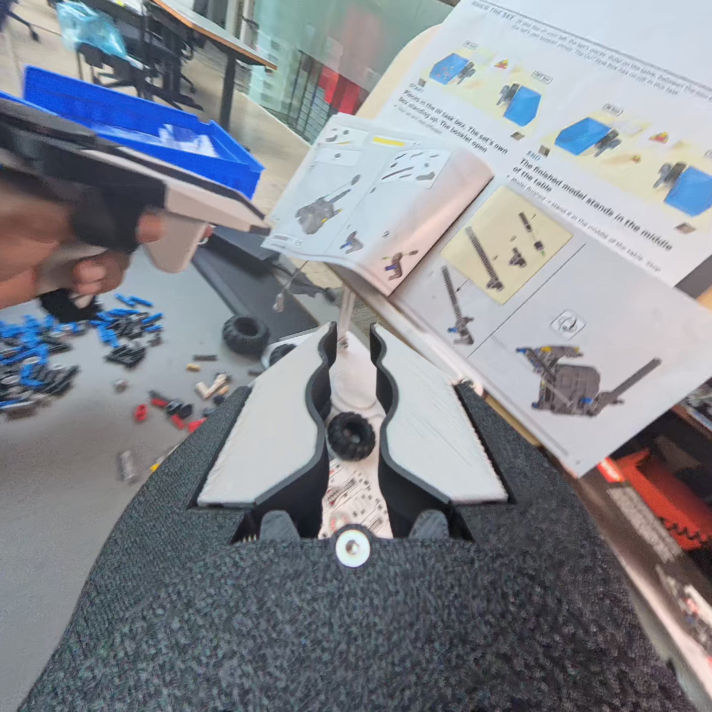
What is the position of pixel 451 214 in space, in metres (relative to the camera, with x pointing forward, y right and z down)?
(0.247, 0.078, -0.116)

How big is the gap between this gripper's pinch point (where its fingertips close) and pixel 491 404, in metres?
0.145

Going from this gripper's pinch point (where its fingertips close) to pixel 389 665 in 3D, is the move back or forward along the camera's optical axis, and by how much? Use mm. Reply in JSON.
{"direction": "back", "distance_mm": 113}

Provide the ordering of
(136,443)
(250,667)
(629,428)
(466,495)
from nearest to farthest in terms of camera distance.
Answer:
(250,667)
(466,495)
(629,428)
(136,443)

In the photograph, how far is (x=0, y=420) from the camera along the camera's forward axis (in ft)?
0.751

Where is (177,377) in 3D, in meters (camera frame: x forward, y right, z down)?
(0.313, -0.187, 0.023)

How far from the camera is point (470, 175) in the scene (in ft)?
0.791

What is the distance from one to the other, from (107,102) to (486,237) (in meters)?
0.682

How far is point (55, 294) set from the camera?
20.8cm

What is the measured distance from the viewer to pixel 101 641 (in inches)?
1.75

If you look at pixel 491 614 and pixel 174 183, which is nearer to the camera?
pixel 491 614

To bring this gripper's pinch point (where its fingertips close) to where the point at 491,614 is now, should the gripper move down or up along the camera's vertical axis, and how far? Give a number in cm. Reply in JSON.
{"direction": "down", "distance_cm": 5.3}

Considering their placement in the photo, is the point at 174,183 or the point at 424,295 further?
the point at 424,295

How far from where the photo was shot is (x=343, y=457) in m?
0.315

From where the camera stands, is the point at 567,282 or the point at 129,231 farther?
the point at 567,282

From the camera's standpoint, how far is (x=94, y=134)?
18.6 cm

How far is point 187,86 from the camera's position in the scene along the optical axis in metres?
3.518

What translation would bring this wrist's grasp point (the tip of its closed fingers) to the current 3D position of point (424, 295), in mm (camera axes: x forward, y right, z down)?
(101, 58, -37)

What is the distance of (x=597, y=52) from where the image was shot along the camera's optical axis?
219 millimetres

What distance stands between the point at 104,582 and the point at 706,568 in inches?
99.99

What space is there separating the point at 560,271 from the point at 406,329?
11.9cm

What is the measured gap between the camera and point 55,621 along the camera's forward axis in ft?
0.577

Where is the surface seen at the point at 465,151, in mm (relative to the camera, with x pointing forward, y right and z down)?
(237, 87, -162)

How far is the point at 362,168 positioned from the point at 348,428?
0.266 meters

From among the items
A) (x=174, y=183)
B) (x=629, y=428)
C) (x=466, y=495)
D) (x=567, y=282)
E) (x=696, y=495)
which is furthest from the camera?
(x=696, y=495)

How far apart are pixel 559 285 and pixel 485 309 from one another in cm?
5.2

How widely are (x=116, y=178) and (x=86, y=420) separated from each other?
202mm
